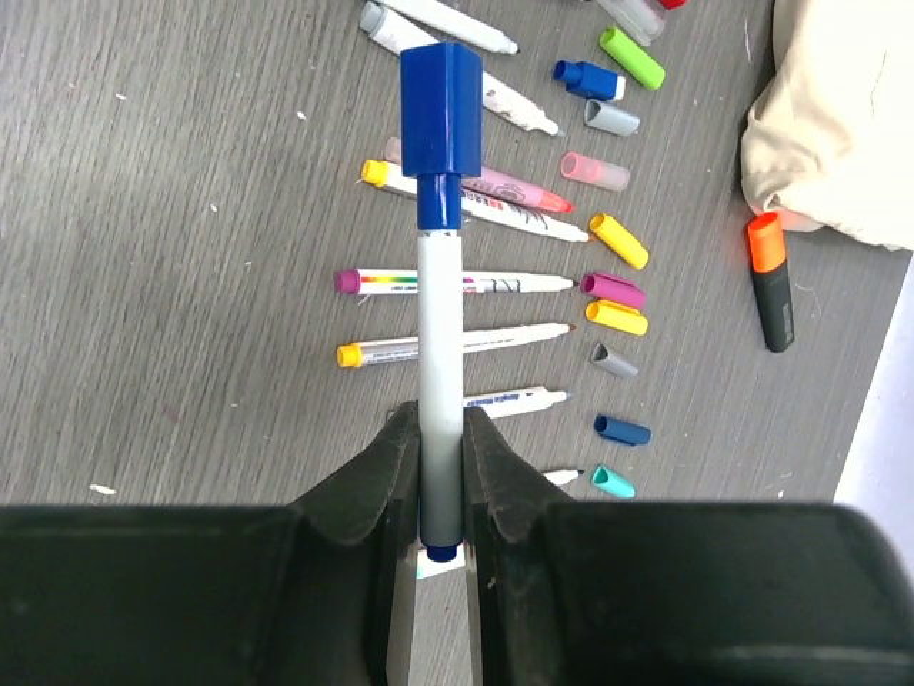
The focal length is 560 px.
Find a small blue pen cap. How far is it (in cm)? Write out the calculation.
Position in the image: (443, 72)
Opposite edges: (441, 43), (441, 227)
Span in pixels = 227 - 43 = 184 px
Real span ≈ 3.3 cm
Distance from the camera = focal length × real span / span in pixels = 560 × 3.3 / 184 = 10.0 cm
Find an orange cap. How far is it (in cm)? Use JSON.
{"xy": [766, 232], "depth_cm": 36.9}
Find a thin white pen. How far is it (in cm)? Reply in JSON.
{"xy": [493, 39], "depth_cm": 24.6}
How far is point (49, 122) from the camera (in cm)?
17.7
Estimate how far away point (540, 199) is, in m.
0.271
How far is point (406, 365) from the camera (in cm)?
26.2
